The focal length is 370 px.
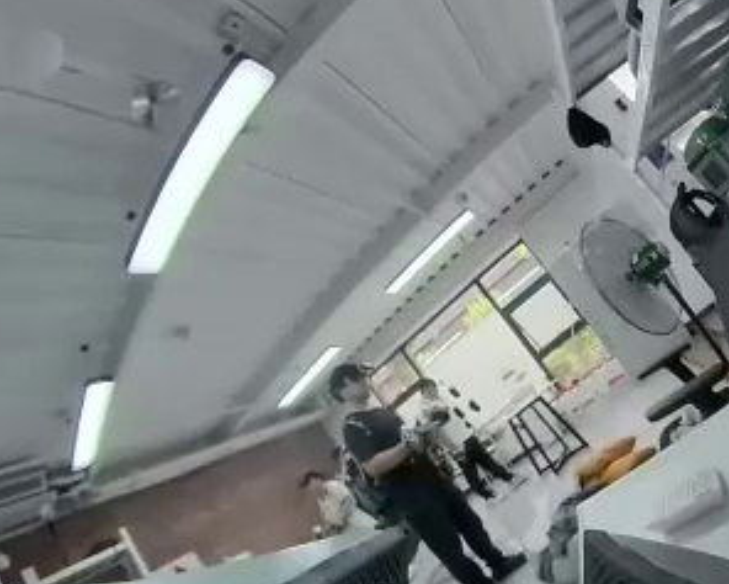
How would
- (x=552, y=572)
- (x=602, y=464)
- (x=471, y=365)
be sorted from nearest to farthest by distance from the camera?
(x=552, y=572) < (x=602, y=464) < (x=471, y=365)

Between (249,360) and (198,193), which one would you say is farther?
(249,360)

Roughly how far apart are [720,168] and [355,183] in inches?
101.29

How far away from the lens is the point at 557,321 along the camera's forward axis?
3.846 metres

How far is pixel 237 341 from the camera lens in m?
3.918

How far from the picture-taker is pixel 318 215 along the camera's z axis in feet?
10.349

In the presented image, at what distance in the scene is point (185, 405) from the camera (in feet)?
13.834

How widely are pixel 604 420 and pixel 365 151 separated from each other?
3436 millimetres

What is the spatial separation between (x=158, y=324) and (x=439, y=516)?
257.9 cm

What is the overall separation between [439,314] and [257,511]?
3491 millimetres

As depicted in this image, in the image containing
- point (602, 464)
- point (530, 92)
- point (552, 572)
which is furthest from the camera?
point (530, 92)

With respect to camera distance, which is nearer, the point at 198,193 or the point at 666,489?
the point at 666,489

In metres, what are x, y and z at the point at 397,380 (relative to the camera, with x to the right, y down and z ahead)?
(0.382, 1.086, 4.536)

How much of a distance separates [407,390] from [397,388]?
137 millimetres

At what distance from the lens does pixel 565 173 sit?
425.2 centimetres

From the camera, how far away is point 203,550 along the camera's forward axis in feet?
12.881

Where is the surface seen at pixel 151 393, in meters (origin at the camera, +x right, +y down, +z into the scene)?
(-2.159, 0.912, 3.633)

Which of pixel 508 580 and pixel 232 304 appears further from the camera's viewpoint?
pixel 232 304

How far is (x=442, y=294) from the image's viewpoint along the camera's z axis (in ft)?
14.884

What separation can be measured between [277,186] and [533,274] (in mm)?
2952

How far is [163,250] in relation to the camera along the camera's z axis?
1.998 meters

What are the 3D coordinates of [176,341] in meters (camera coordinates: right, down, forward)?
(-1.668, 0.384, 3.314)

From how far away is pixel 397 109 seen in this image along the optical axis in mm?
2647
